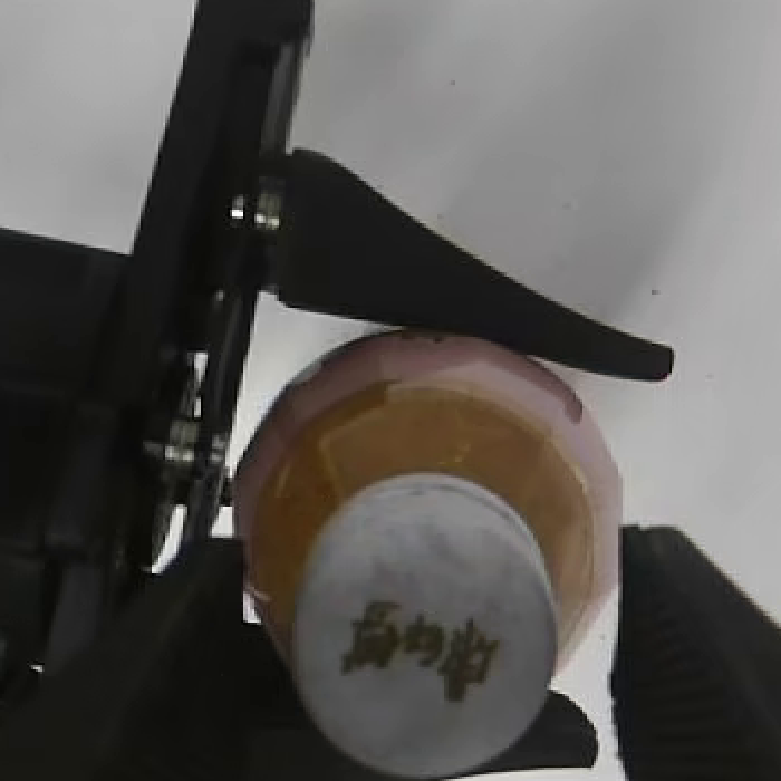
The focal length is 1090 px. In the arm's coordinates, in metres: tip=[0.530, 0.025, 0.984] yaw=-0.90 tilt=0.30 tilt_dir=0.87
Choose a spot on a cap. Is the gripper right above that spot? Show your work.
Cap: pixel (422, 621)
Spot straight below the gripper: (432, 615)
Offset right in the image ≈ -0.001 m
Offset up in the image ≈ 0.001 m
Image right, in the arm's axes = (cos(yaw), sin(yaw)) = (cos(-0.90), sin(-0.90)) = (0.622, -0.783)
Image up, in the arm's axes = (-sin(yaw), cos(yaw)) = (0.783, 0.622)
Move = offset right * image right + offset up * image up = -0.001 * (0.622, -0.783) + 0.001 * (0.783, 0.622) = (0.000, 0.001) m
New position = tip + move = (0.530, 0.025) + (0.000, 0.001) = (0.530, 0.026) m
Length of the move = sqrt(0.000^2 + 0.001^2) = 0.001 m
Lined up (within 0.02 m)? 0.001 < 0.02, so yes
